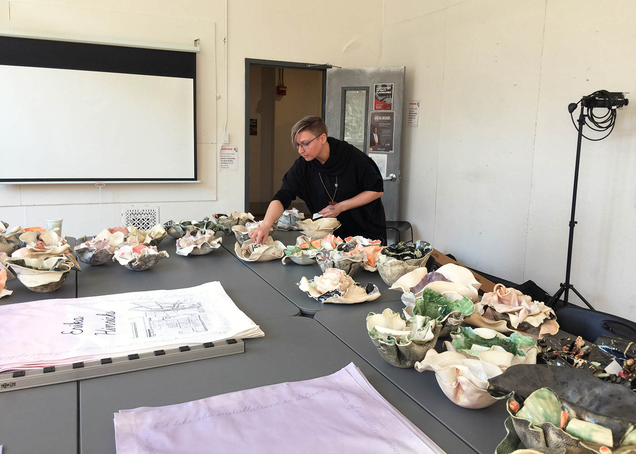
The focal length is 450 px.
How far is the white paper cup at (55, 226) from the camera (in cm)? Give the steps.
Edge pixels: (58, 218), (58, 235)
Actual size ≈ 8.7 cm
Apparent size = 235 − 218 = 17 px
Distance from the camera = focal length × actual size / apparent size = 450 × 8.7 / 17 = 230.3 cm
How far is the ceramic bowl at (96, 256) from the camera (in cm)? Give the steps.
Edge pixels: (75, 252), (113, 256)
Actual size ≈ 15.2 cm
Apparent size = √((113 − 75)² + (256 − 252)²) = 38 px
Distance from the camera = focal length × actual size / apparent size = 450 × 15.2 / 38 = 180.0 cm
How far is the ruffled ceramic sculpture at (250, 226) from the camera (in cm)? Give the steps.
Edge pixels: (237, 240), (277, 226)
Actual size ≈ 20.6 cm
Apparent size = √((277 − 237)² + (240 − 226)²) = 42 px
Distance from the camera = focal length × actual size / apparent size = 450 × 20.6 / 42 = 220.7 cm
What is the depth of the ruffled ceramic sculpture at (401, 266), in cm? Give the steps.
Edge pixels: (380, 275), (431, 245)
Actual size ≈ 22.1 cm
Apparent size = √((431 − 380)² + (275 − 245)²) = 59 px
Distance from the camera = focal length × actual size / apparent size = 450 × 22.1 / 59 = 168.6 cm
